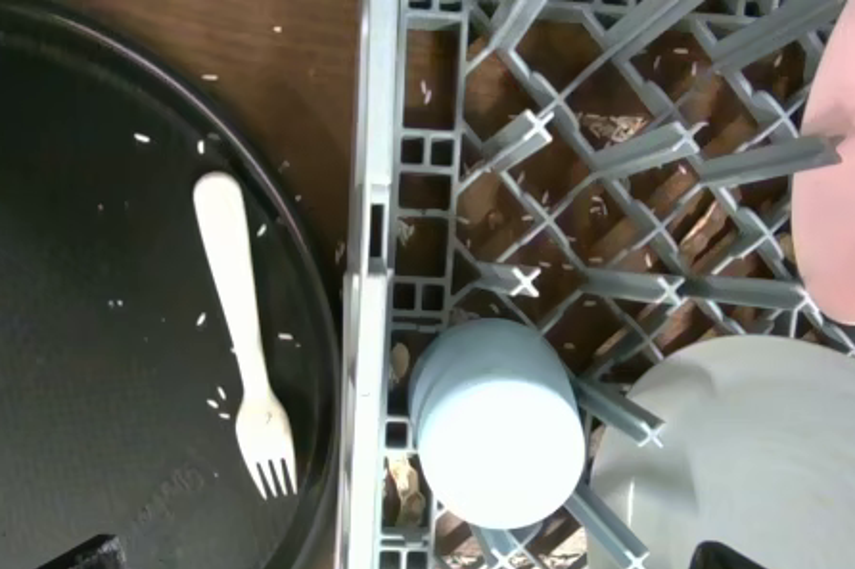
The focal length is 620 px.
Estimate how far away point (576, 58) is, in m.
0.29
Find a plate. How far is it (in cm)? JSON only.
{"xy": [811, 470], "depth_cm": 22.1}
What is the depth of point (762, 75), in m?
0.30
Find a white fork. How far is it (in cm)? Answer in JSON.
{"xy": [261, 422], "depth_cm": 30.5}
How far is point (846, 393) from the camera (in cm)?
20.5
